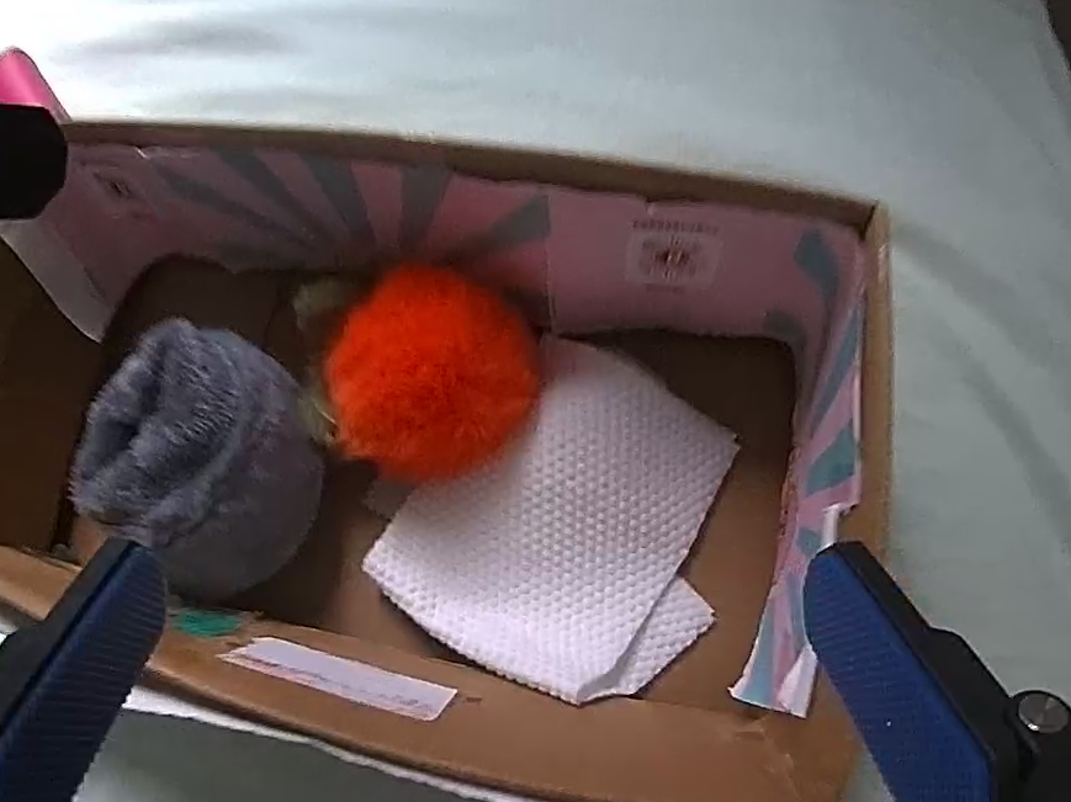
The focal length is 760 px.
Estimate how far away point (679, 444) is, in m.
0.231
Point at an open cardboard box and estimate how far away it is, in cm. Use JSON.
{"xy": [602, 747], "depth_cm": 17.0}
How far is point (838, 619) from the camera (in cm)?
9.7
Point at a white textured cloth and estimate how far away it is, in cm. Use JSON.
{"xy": [565, 540], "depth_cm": 22.5}
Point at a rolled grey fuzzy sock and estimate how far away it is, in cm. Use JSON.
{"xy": [194, 463], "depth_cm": 20.9}
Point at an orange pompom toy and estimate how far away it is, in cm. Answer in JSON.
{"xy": [428, 373], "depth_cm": 21.6}
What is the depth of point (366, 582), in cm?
24.8
